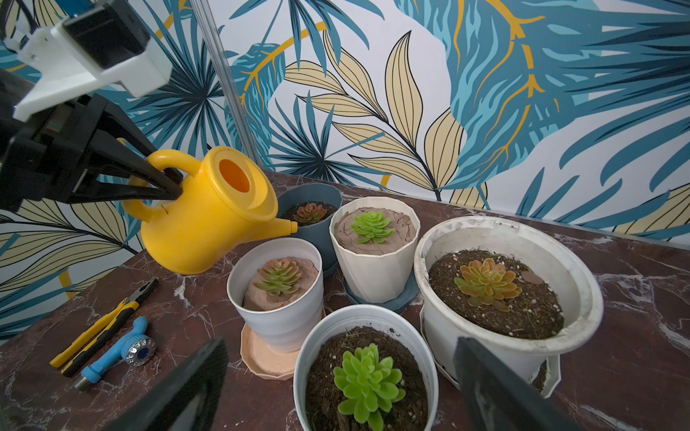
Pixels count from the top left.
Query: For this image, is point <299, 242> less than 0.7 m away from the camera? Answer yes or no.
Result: yes
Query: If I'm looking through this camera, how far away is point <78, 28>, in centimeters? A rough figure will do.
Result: 14
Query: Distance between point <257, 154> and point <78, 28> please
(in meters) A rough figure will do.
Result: 0.79
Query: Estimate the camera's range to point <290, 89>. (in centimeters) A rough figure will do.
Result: 69
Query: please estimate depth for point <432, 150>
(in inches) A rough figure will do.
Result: 23
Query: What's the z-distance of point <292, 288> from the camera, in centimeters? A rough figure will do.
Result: 33
